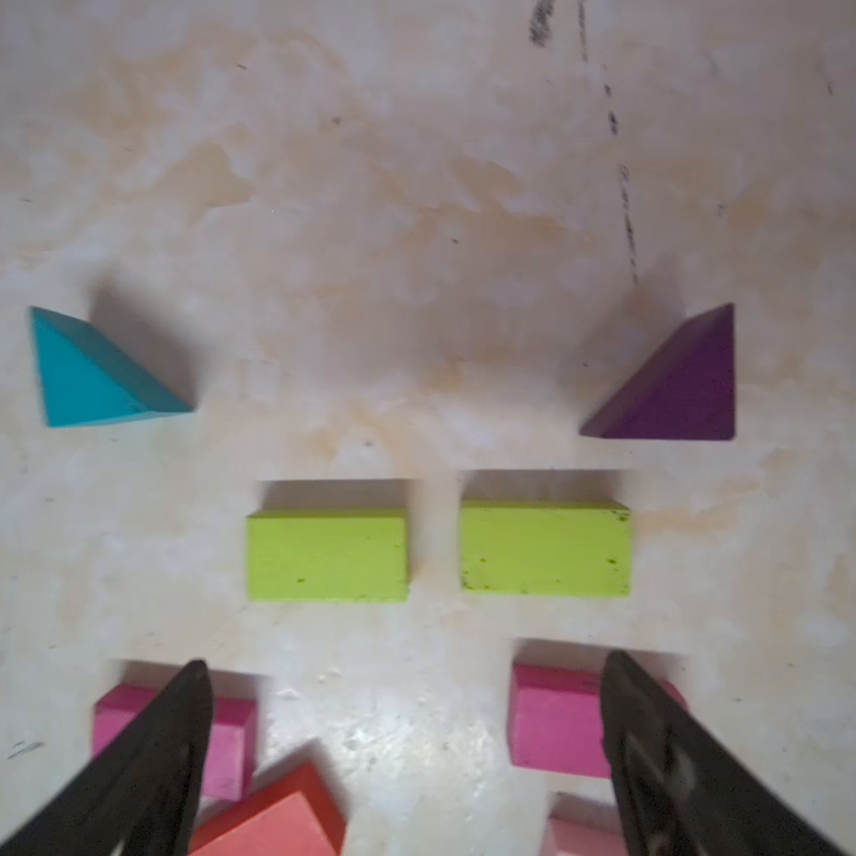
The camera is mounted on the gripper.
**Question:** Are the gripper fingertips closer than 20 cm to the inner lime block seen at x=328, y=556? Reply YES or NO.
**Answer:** YES

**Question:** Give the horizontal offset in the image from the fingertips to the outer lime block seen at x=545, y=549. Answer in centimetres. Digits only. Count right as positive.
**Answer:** +5.2

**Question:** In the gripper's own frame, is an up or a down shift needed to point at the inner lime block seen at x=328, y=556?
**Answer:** down

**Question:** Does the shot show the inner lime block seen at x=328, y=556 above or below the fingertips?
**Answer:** above

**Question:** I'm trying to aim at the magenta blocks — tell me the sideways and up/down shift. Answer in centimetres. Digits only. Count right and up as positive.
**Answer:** +5.5, -7.5

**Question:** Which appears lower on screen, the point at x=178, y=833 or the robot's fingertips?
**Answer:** the point at x=178, y=833

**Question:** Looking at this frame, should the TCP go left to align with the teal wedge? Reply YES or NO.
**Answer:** YES

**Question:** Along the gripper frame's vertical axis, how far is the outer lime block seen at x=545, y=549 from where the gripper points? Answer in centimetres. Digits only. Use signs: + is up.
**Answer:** -2.6

